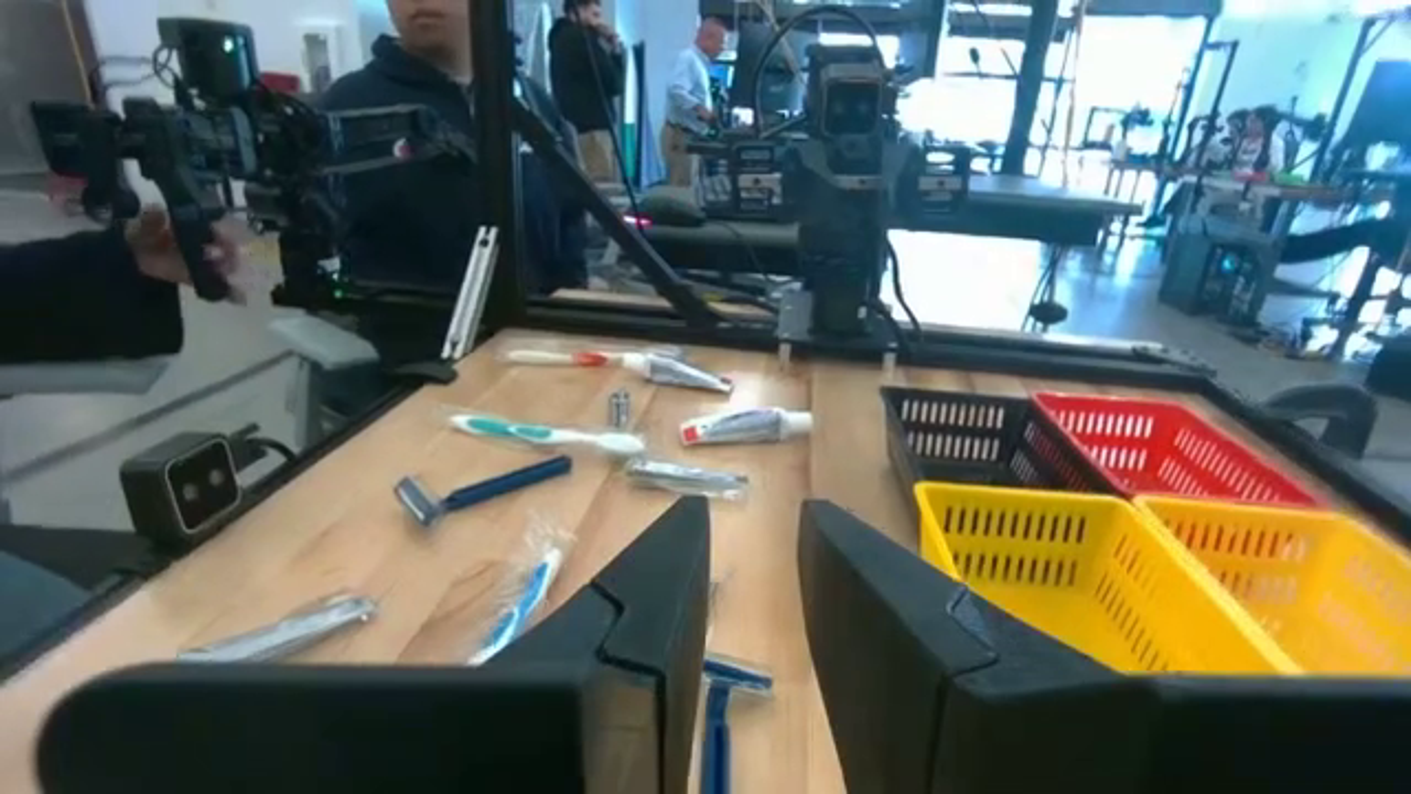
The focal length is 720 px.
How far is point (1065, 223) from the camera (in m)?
1.05
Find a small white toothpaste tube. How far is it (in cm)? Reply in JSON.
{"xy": [761, 426], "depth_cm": 54.5}
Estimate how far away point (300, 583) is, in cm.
36.5
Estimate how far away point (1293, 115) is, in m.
3.64
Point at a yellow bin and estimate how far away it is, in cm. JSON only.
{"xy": [1065, 554], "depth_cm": 37.6}
